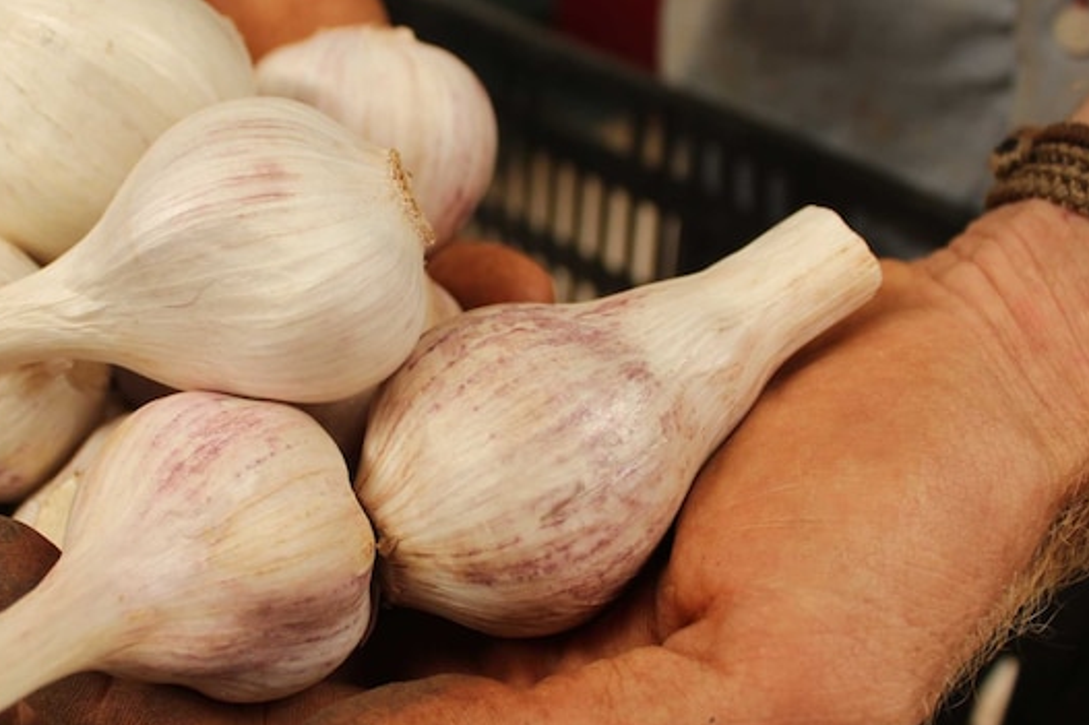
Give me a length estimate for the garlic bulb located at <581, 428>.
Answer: Roughly 10.8 centimeters
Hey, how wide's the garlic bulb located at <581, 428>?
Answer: Roughly 5.1 centimeters
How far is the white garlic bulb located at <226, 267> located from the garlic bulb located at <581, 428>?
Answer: Roughly 7.0 centimeters
